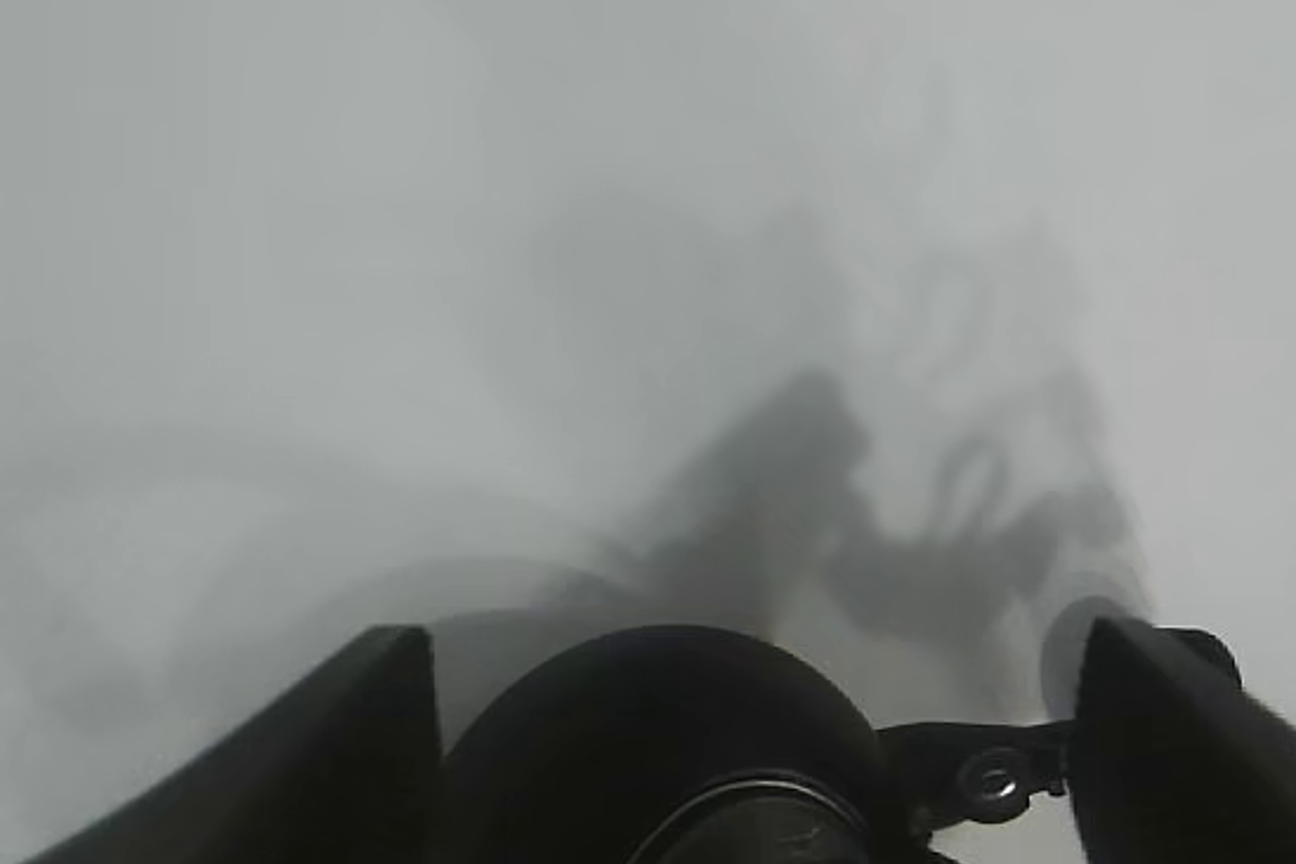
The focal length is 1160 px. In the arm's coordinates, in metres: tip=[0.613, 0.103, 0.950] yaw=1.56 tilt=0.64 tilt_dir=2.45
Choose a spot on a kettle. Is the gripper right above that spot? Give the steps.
Kettle: pixel (688, 834)
Going straight down, the gripper lands at: (386, 598)
Error right in the picture ≈ 0.051 m
Error up in the picture ≈ -0.046 m
Picture right, in the arm's axes = (cos(yaw), sin(yaw)) = (cos(1.56), sin(1.56)) = (0.011, 1.000)
Picture up, in the arm's axes = (-sin(yaw), cos(yaw)) = (-1.000, 0.011)
Move = error right · picture right + error up · picture up = 0.051 · (0.011, 1.000) + (-0.046) · (-1.000, 0.011) = (0.047, 0.050) m
Goal = tip + move = (0.613, 0.103) + (0.047, 0.050) = (0.660, 0.153) m
Length of the move = √(0.047² + 0.050²) = 0.069 m
Lined up (within 0.02 m)? 0.069 ≥ 0.02, so no
